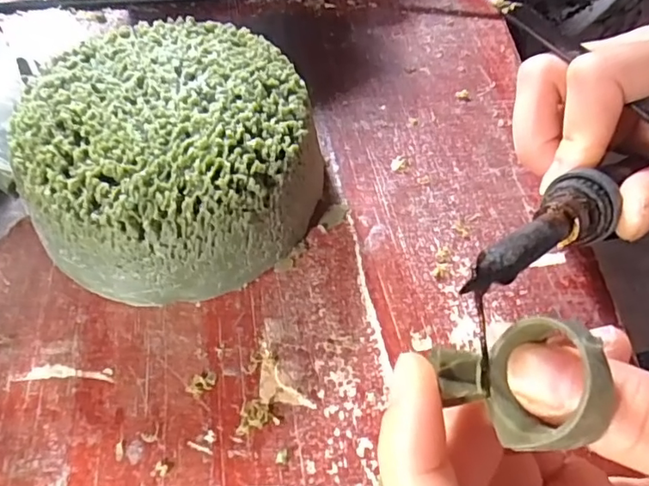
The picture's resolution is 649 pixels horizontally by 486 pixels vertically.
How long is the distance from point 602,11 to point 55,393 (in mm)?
633

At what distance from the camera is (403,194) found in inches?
8.60

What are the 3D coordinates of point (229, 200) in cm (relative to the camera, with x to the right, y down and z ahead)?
(-2.9, -1.3, 16.7)

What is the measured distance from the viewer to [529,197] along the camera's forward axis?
0.710ft

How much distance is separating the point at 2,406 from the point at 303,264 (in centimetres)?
10.6

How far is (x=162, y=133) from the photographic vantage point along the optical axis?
0.573ft

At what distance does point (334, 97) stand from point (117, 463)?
0.171 meters

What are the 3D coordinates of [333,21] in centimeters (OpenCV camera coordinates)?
(0.5, -11.9, 28.1)

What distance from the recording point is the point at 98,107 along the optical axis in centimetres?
18.1

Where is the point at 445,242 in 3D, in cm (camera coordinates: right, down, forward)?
(4.7, 0.0, 20.6)

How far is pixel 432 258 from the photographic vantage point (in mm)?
202

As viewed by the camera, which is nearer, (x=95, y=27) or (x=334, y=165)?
(x=334, y=165)

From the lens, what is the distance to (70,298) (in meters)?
0.196

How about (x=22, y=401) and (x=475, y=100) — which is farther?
(x=475, y=100)

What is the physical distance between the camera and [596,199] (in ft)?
0.508

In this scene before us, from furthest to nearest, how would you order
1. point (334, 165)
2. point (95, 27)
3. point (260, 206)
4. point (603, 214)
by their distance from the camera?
point (95, 27)
point (334, 165)
point (260, 206)
point (603, 214)

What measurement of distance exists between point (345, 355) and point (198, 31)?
13.4 cm

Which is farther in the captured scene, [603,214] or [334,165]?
[334,165]

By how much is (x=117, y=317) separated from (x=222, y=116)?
0.260 feet

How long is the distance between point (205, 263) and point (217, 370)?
35 millimetres

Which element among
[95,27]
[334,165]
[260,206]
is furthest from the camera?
[95,27]

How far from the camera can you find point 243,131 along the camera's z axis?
176mm

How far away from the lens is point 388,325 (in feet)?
0.618
